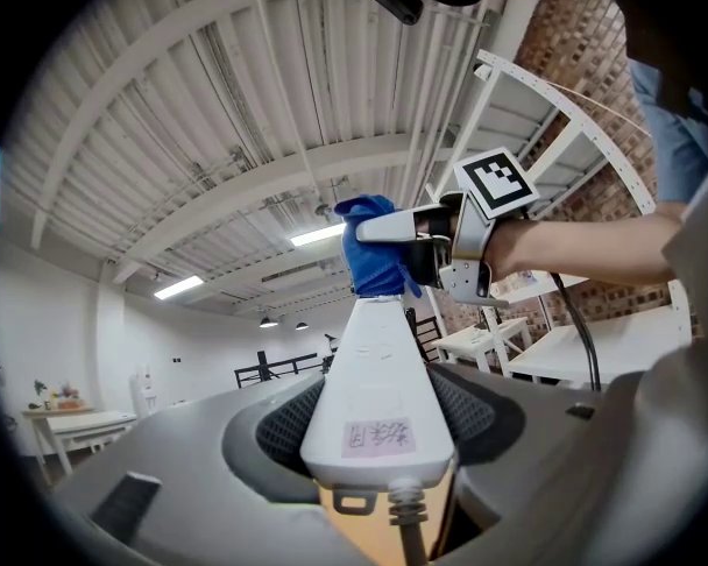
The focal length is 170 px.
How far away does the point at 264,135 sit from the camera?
1.27 metres

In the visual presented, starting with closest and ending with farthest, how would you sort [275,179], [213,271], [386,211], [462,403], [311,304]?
[462,403] → [386,211] → [275,179] → [213,271] → [311,304]

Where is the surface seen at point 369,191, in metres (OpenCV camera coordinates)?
(0.206, -1.291, 2.310)

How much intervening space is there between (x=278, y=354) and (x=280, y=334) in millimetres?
534

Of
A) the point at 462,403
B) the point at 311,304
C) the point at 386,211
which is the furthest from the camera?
the point at 311,304

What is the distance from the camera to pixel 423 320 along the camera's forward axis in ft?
9.79

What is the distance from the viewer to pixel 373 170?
197.6 cm

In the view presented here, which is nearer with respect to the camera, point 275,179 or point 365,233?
point 365,233

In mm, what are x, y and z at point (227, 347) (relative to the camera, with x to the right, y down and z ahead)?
(-2969, 1488, 3552)

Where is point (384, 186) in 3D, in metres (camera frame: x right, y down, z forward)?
(0.418, -1.363, 2.282)

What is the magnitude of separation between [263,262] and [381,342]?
3.48 m

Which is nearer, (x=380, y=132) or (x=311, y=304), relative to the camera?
(x=380, y=132)

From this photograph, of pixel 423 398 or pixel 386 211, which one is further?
pixel 386 211

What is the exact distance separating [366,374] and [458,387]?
51mm

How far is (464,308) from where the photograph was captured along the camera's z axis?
232.1 centimetres

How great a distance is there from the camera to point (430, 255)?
7.82 inches

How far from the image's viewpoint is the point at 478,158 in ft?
0.37

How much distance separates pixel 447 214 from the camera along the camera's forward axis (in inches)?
6.04

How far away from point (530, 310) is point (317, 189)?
7.867 ft

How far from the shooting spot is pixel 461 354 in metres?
1.21

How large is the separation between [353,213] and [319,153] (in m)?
1.76

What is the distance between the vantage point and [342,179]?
6.581ft

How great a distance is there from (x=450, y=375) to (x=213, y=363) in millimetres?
4550
